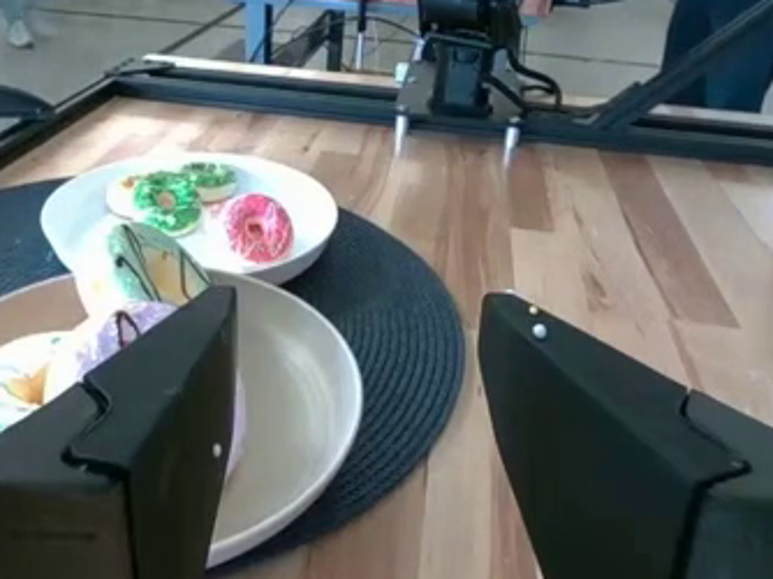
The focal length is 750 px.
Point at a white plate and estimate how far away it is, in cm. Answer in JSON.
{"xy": [297, 367], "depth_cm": 36.5}
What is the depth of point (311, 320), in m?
0.378
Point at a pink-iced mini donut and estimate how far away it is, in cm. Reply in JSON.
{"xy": [258, 218], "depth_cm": 47.9}
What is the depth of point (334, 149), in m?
0.699
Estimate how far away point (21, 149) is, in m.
0.652
